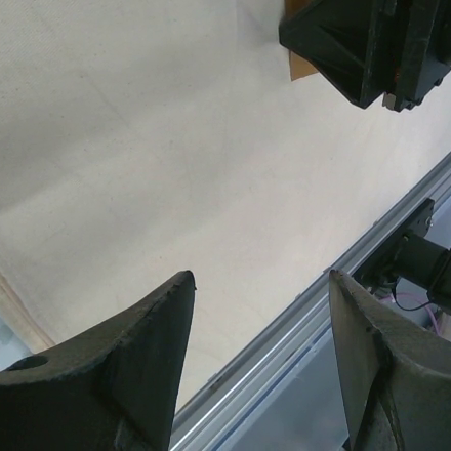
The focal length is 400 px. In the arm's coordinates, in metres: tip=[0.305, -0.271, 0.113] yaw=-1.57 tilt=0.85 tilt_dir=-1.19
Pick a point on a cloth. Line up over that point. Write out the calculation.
Cloth: at (137, 142)
Going straight down, the gripper lands at: (128, 186)
Offset right in the picture ≈ 0.010 m
Offset up in the picture ≈ 0.020 m
Picture right, in the arm's axes = (cos(yaw), sin(yaw)) = (cos(-1.57), sin(-1.57)) = (0.001, -1.000)
Picture up, in the arm's axes = (-sin(yaw), cos(yaw)) = (1.000, 0.001)
Move = offset right · picture right + offset up · picture up = 0.010 · (0.001, -1.000) + 0.020 · (1.000, 0.001) = (0.020, -0.010) m
New position = tip + move = (0.305, -0.271) + (0.020, -0.010) = (0.325, -0.281) m
Length of the move = √(0.020² + (-0.010)²) = 0.022 m
Lined up to begin with (within 0.02 m)? 0.022 ≥ 0.02, so no
